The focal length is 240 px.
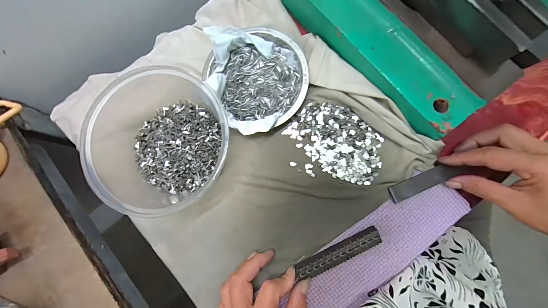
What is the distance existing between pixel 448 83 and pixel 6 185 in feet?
1.584

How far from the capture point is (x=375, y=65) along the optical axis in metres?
0.253

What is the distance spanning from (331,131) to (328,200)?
81 millimetres

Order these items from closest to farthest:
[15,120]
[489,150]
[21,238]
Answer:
1. [489,150]
2. [21,238]
3. [15,120]

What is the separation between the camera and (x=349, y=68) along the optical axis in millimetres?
278

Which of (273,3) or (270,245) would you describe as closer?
(270,245)

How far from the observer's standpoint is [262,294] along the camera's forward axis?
22.7 centimetres

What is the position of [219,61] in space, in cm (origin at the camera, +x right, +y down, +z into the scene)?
(-6.4, -10.9, 28.9)

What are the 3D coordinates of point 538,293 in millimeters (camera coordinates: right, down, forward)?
(957, 506, 885)

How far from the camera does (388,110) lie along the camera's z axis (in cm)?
26.6

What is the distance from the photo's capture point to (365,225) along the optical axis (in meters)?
0.276

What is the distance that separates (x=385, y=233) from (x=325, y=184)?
8.5 centimetres

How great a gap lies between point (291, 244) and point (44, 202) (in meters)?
0.277

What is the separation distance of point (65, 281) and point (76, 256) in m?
0.028

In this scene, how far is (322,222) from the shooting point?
0.276m

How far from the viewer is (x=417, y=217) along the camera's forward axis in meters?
0.274

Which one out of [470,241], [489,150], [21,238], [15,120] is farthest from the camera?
[470,241]

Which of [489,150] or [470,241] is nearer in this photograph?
[489,150]

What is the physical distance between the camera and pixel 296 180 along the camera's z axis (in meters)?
0.283

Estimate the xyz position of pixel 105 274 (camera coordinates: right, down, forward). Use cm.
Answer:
(-18.2, 13.0, 26.4)

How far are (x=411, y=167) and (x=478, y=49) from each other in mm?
125

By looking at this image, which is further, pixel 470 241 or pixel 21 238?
pixel 470 241

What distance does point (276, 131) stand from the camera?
0.295 m
